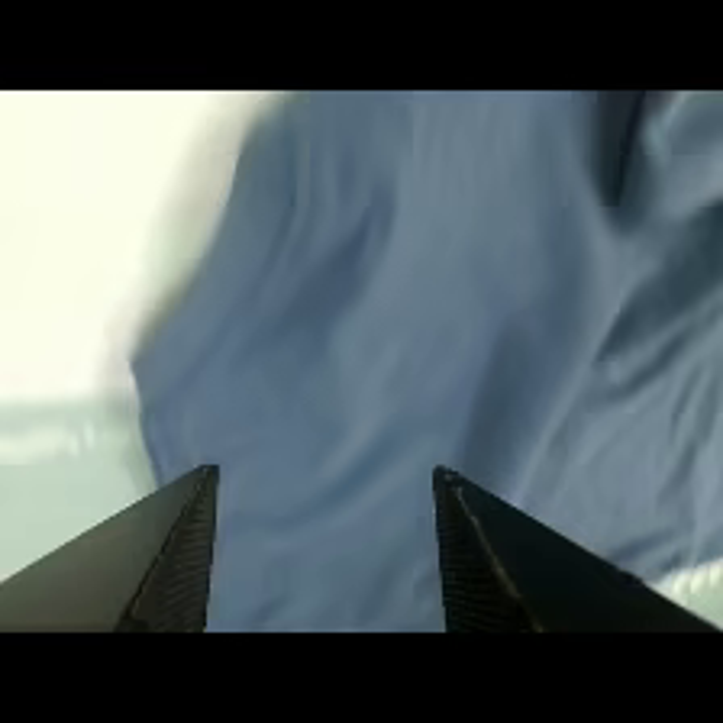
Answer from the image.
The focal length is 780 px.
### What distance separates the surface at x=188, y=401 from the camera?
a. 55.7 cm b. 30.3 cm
b.

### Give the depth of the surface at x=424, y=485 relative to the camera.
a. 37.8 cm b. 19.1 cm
a.

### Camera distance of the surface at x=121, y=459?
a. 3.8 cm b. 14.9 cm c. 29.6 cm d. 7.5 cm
c.

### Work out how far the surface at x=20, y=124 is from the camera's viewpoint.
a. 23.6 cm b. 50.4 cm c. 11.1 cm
a.

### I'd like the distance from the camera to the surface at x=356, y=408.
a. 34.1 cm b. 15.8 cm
a.

